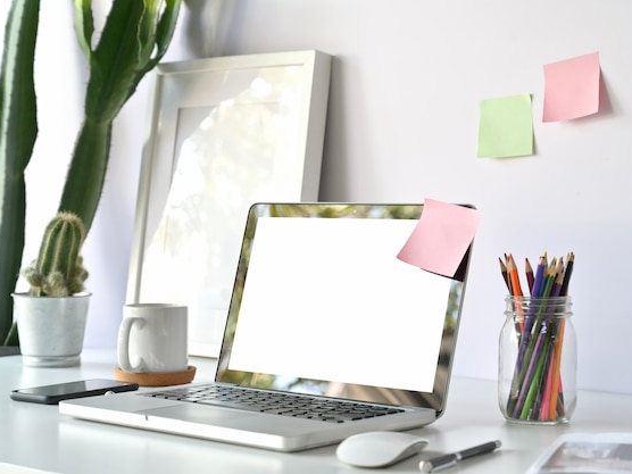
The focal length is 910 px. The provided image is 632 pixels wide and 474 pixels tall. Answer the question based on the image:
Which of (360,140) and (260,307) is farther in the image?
(360,140)

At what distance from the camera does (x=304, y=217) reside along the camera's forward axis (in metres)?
1.06

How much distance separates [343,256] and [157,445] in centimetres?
34

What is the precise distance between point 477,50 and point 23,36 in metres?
0.74

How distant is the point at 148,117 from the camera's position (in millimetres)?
1504

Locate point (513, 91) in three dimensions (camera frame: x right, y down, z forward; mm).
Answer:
(260, -192, 1198)

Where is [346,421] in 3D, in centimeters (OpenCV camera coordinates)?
(3, 16, 80)

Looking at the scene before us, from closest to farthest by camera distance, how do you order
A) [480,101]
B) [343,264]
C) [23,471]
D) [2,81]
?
[23,471] → [343,264] → [480,101] → [2,81]

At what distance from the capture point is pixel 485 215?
1.21 metres

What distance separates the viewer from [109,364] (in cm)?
130

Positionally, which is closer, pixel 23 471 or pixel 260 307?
pixel 23 471

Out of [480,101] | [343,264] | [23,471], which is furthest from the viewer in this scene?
[480,101]

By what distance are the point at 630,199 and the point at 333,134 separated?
448 millimetres

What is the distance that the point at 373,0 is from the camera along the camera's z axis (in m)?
1.32

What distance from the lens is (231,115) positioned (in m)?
1.41

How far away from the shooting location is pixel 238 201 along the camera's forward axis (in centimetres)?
137

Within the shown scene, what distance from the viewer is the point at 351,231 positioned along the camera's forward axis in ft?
3.36

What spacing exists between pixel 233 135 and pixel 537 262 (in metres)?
0.51

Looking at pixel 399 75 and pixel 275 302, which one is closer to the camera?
pixel 275 302

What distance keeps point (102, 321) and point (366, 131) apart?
0.62m

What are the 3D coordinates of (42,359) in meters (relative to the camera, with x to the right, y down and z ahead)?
(-0.38, 0.17, 1.27)

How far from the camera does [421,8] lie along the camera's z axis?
50.3 inches

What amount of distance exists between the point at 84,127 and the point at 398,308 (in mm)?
756
